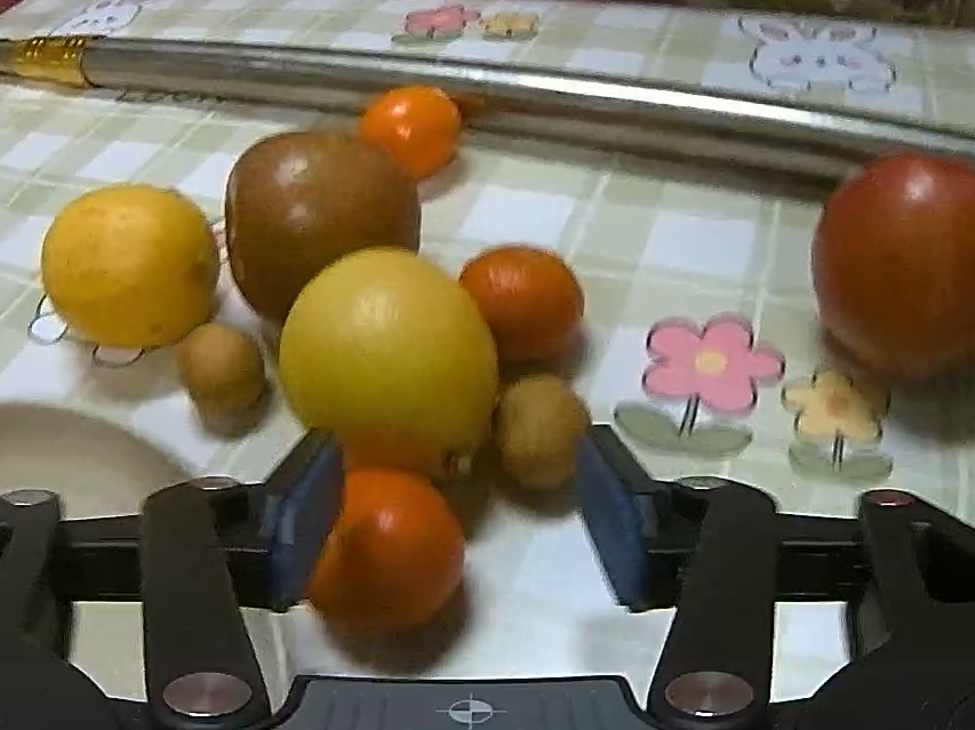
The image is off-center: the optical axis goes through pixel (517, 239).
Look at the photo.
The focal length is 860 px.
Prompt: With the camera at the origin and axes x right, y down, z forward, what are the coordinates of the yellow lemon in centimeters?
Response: (-1.9, 2.7, 20.2)

